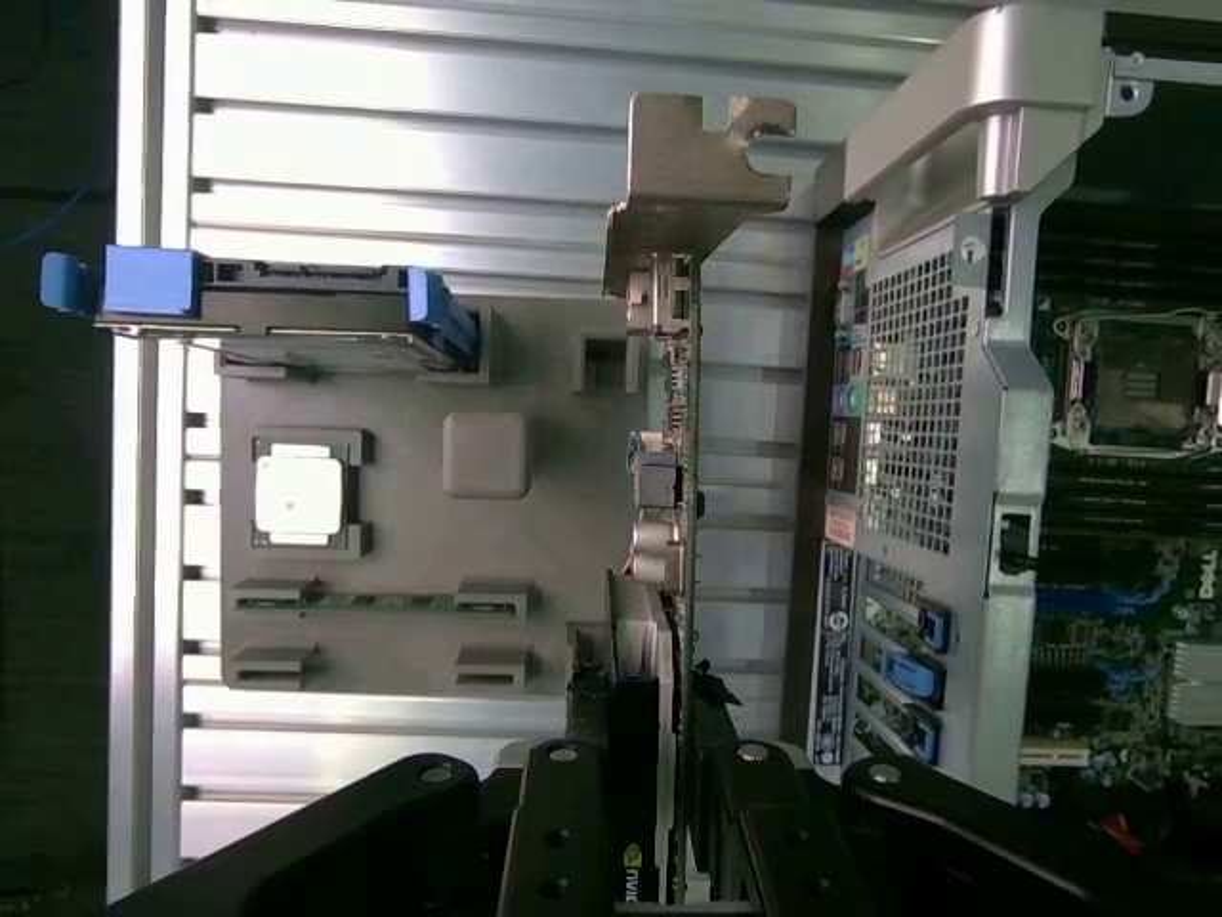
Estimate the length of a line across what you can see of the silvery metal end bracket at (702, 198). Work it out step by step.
True span ≈ 2.3 cm
Edge pixels: (628, 193), (785, 204)
Span in pixels = sqrt((785 - 628)^2 + (204 - 193)^2) = 157 px
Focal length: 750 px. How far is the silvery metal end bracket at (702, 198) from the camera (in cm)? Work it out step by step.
Depth = focal length * true span / span in pixels = 750 * 2.3 / 157 = 11.0 cm
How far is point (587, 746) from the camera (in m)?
0.109
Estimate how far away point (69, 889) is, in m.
1.223
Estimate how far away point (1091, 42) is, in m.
0.230
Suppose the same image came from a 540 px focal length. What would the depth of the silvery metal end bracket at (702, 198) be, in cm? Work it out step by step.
Depth = focal length * true span / span in pixels = 540 * 2.3 / 157 = 7.9 cm
